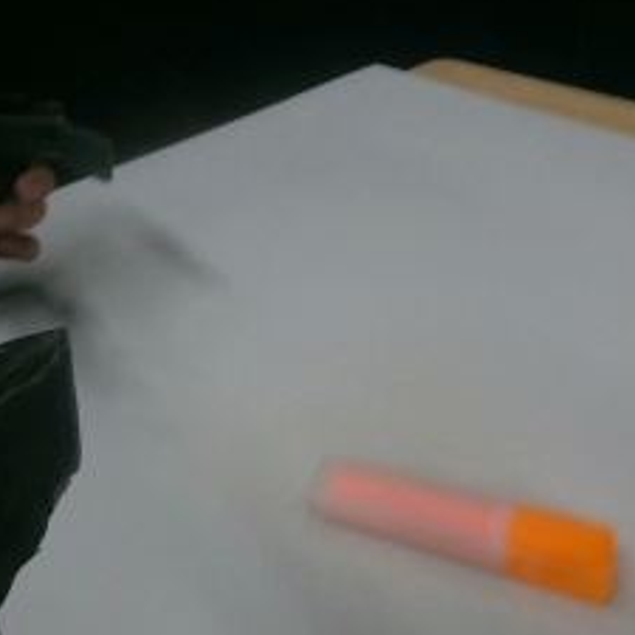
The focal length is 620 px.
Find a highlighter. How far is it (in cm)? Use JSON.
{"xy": [464, 531], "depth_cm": 22.4}
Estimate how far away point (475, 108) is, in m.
0.549
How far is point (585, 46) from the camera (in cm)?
151.2
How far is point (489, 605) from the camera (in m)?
0.218
